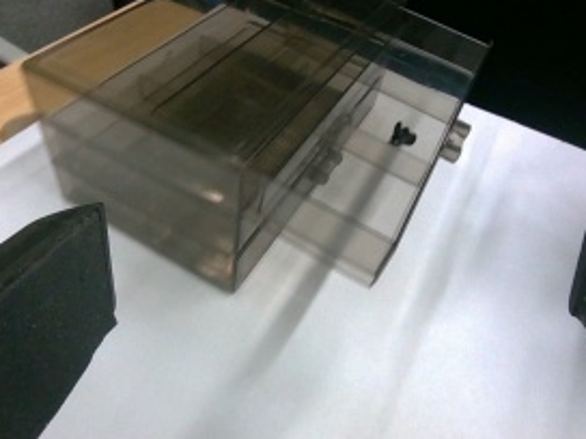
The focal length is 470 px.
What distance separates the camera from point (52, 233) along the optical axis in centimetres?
7.2

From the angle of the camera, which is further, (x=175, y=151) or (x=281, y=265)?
(x=281, y=265)

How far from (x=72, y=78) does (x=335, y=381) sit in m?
0.21

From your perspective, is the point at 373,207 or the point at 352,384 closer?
the point at 352,384

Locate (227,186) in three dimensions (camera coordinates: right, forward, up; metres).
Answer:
(-0.030, 0.217, 0.016)

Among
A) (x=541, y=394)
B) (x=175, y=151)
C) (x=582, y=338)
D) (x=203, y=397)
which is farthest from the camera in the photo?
(x=582, y=338)

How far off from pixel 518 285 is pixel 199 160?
234mm

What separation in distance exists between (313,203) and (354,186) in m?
0.15

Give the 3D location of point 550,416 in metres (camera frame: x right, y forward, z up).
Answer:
(0.143, 0.261, -0.110)

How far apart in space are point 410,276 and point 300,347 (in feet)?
0.30

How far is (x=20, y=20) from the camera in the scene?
1498 millimetres

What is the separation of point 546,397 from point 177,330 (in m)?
0.21

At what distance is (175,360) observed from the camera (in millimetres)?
252

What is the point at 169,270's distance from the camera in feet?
0.94

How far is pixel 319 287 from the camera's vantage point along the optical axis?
0.29m

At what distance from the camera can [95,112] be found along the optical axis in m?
0.23

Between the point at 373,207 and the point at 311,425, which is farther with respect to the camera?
the point at 373,207

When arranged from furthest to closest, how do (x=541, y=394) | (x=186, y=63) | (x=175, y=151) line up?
1. (x=186, y=63)
2. (x=541, y=394)
3. (x=175, y=151)

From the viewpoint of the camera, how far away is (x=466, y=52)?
339 millimetres

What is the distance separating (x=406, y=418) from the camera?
9.79 inches

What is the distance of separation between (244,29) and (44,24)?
1.42 m

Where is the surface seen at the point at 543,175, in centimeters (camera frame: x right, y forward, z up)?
(21.6, 39.8, 3.8)

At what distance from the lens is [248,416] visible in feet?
0.78
